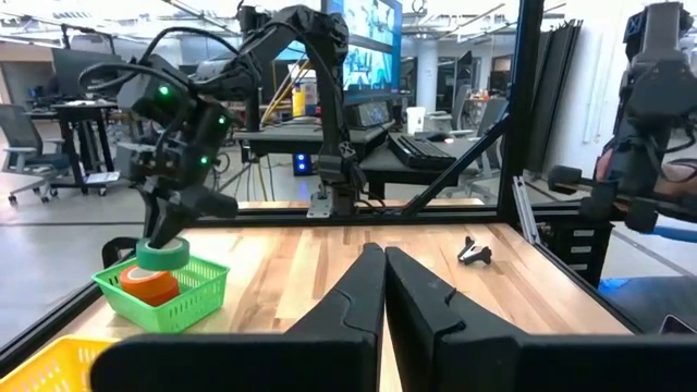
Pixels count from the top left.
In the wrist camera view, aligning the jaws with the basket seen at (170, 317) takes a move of 0.226 meters left and 0.219 meters down.
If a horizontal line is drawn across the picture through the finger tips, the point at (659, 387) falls below it.
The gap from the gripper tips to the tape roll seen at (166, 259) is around 0.428 meters.
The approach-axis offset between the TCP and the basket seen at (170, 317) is 0.245 meters.
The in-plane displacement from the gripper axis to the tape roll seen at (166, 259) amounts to 0.251 meters left and 0.173 meters down.
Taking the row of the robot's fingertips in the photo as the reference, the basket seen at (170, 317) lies below it.
